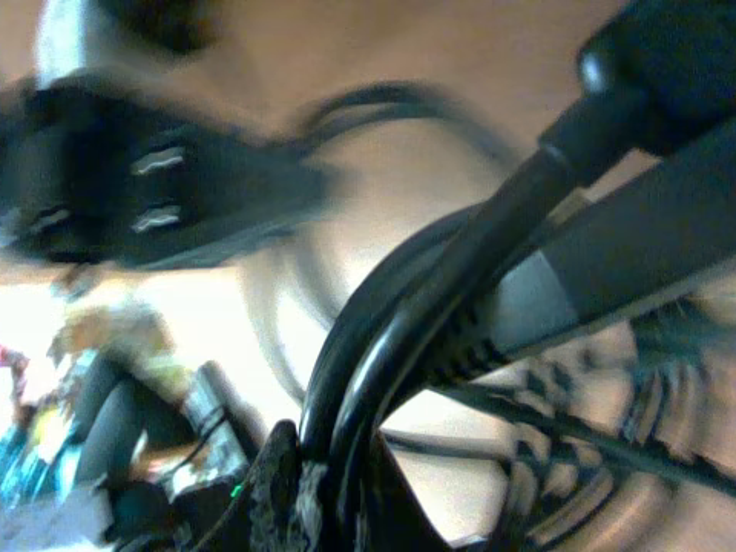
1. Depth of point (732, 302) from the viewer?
It's about 19.3 cm away.
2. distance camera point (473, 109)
The camera is 28.6 cm from point (473, 109).
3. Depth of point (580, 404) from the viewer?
About 24.1 cm.
